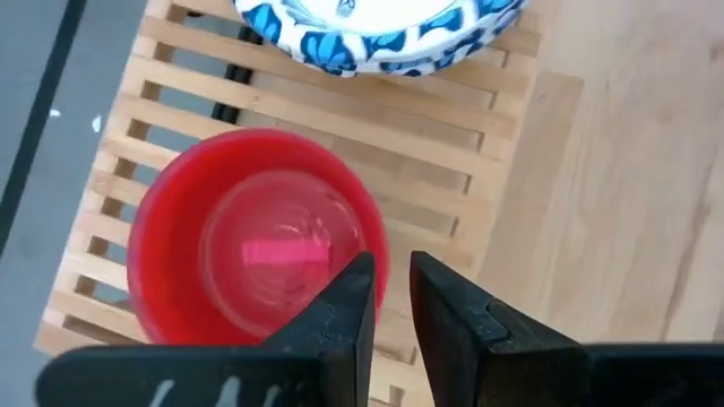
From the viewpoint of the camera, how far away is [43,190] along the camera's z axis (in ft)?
4.40

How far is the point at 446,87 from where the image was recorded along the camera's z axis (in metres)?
0.23

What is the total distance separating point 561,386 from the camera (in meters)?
0.04

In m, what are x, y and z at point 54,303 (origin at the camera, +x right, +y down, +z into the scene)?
(-0.206, 0.064, 0.240)

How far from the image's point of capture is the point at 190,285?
0.617 ft

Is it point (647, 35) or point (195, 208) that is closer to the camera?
point (195, 208)

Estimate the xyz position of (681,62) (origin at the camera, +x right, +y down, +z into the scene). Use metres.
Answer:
(0.327, -0.149, 0.374)

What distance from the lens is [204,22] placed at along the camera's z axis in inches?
9.69

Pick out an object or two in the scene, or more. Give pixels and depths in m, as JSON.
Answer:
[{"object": "orange-red bowl", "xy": [226, 249], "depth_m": 0.195}]

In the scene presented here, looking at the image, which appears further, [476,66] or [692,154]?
[692,154]

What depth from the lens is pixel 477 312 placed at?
0.07 meters

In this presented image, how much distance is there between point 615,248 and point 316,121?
1.117ft

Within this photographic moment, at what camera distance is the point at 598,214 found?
1.252 feet

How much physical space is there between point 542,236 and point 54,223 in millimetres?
1613

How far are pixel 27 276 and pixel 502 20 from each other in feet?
5.66

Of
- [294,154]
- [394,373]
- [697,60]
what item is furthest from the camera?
[697,60]

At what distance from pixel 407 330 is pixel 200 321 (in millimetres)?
115

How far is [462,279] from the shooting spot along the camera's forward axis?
84 millimetres
